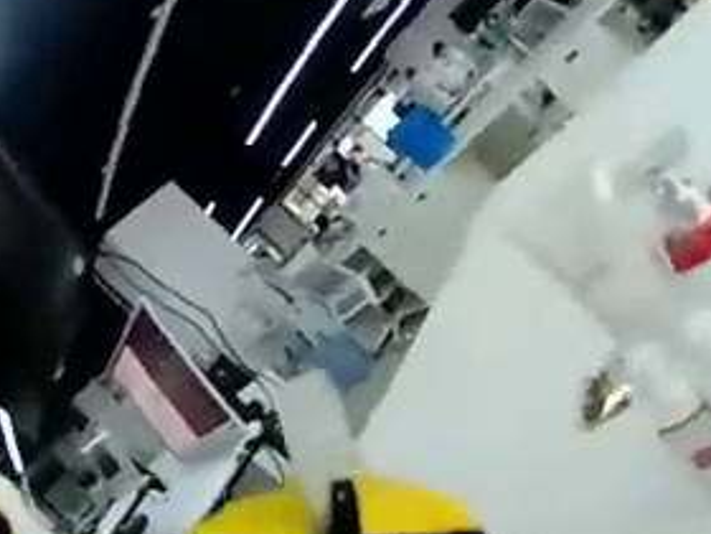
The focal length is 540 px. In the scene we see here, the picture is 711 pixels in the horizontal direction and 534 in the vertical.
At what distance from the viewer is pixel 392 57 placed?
5246 mm

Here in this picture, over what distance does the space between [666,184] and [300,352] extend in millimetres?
4101

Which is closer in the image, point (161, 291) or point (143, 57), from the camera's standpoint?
point (143, 57)

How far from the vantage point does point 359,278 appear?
3601 millimetres

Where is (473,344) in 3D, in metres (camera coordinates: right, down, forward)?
(0.155, 0.102, 0.683)

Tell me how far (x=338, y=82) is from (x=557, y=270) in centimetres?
545.0

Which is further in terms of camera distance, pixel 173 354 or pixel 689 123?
pixel 173 354

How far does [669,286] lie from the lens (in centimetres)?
21.6

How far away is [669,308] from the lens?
22.1cm

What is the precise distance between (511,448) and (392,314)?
10.900 ft

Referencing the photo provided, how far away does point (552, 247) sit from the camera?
239 mm

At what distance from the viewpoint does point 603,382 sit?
15.25 inches

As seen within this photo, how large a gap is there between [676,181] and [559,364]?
1.004 ft

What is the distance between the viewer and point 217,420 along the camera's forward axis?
29.53 inches

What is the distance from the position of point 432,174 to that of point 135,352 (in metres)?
2.298

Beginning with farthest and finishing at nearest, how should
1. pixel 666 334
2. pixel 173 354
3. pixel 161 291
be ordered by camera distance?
pixel 161 291, pixel 173 354, pixel 666 334

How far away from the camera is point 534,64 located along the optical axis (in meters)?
2.514

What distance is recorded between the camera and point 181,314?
4490 millimetres

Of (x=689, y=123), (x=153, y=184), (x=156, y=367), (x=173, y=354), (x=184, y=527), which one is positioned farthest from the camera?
(x=153, y=184)

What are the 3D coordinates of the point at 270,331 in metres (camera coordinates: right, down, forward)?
(-0.712, 0.546, 4.422)

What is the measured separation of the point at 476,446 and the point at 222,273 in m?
4.558

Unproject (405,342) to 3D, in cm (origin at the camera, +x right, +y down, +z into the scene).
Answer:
(33.4, 50.6, 356.4)

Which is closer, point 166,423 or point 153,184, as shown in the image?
point 166,423
